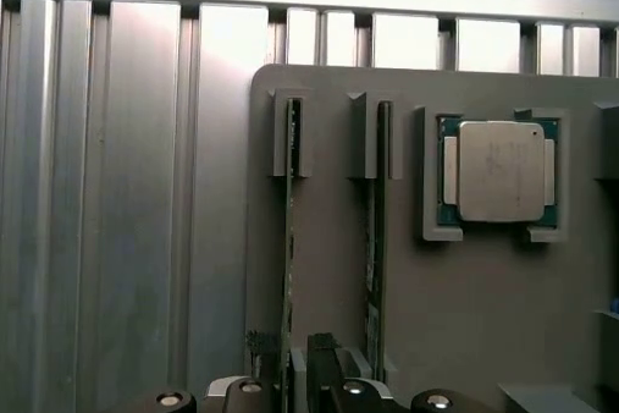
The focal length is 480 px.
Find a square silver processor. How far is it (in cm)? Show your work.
Pixel: (499, 153)
Endpoints: (501, 121), (501, 221)
Span in pixels = 221 - 121 = 100 px
Actual span ≈ 4.2 cm
Distance = focal length * actual span / span in pixels = 480 * 4.2 / 100 = 20.2 cm
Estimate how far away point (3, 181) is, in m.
0.211
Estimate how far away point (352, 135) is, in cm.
20.9
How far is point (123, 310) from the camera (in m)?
0.212
